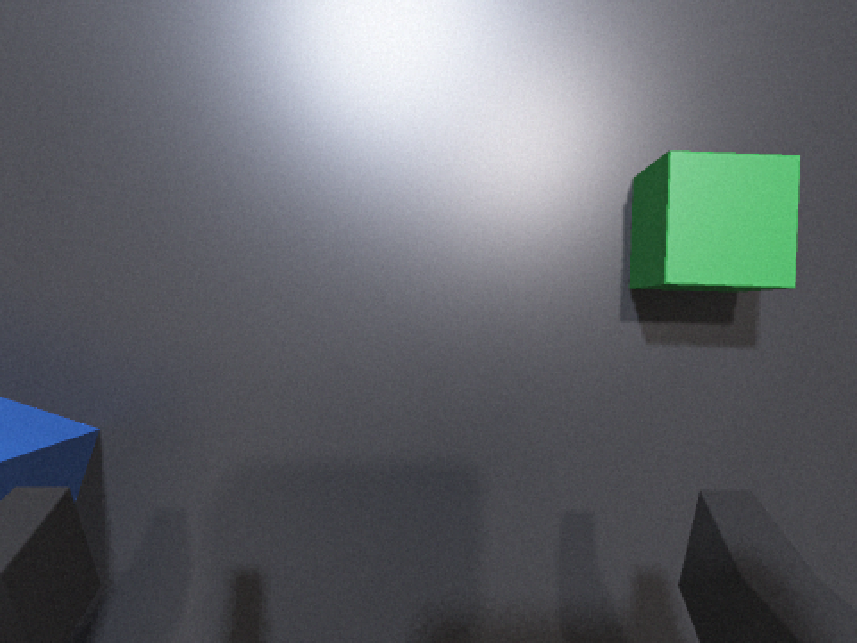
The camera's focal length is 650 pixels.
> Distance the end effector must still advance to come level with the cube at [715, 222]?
Around 6.3 centimeters to go.
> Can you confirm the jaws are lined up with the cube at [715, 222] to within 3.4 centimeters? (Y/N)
N.
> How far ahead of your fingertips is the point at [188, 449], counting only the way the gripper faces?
6.4 centimeters forward.
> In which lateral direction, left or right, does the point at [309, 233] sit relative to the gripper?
Going by the photo, left.
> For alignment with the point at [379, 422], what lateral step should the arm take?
1.1 centimeters to the left, approximately.
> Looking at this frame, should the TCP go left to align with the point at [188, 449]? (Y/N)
Y.
